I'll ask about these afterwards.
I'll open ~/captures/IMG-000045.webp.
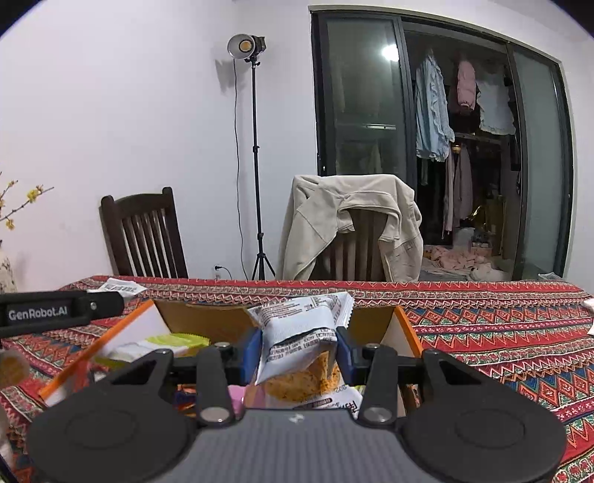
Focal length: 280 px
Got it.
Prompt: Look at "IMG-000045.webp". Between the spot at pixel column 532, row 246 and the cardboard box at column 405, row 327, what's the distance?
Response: Estimated: 245.6cm.

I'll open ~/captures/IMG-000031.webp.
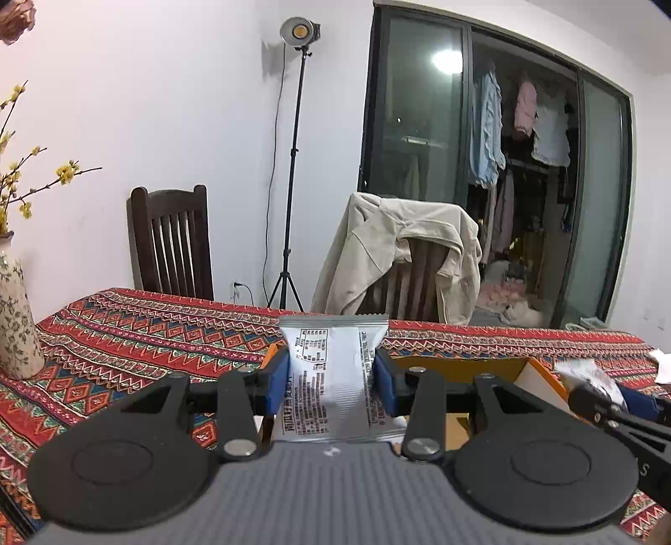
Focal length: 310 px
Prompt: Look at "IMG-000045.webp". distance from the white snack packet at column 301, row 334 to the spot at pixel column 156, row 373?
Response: Close to 7.7cm.

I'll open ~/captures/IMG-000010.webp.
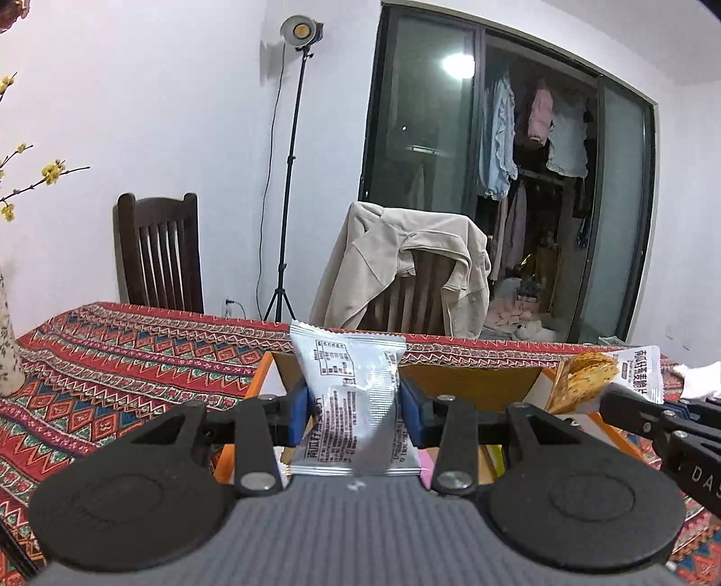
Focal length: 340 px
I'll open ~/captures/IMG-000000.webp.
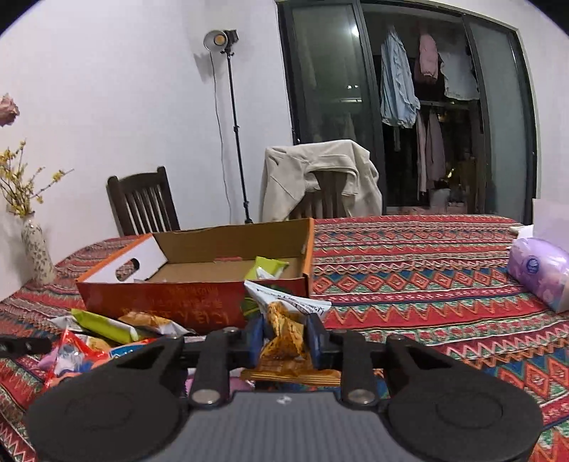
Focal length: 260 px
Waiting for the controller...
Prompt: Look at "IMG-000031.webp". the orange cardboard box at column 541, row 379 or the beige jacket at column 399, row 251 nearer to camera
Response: The orange cardboard box, it seems.

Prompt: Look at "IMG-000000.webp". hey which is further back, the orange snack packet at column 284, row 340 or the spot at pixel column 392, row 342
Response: The orange snack packet at column 284, row 340 is the farther one.

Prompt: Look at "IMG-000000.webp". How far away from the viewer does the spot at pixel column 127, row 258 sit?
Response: Approximately 41.0cm.

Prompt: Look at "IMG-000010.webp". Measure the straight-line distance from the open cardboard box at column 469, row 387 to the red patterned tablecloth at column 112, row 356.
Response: They're about 48.4cm apart.

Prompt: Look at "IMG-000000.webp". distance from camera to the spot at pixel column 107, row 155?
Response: Roughly 83.6cm from the viewpoint.

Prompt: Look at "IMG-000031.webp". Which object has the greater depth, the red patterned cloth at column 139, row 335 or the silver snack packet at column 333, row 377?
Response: It's the red patterned cloth.

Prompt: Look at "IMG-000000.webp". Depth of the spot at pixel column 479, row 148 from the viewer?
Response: 269.2cm, roughly.

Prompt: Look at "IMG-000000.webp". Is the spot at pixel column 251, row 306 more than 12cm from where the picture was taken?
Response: yes

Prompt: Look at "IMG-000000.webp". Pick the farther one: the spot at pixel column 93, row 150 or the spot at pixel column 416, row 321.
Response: It would be the spot at pixel column 93, row 150.

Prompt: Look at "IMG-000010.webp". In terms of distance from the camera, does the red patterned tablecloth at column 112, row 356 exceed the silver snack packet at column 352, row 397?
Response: yes

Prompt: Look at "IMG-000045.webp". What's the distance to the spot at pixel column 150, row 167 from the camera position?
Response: It's roughly 94.9cm from the lens.

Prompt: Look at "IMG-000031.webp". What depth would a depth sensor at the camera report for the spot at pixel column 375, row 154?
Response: Somewhere near 180.3cm.

